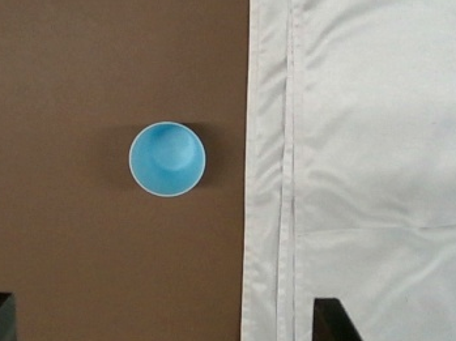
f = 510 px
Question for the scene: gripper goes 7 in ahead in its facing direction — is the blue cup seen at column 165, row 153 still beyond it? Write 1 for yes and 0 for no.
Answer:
1
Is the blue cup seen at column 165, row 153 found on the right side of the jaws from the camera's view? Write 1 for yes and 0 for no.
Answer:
0
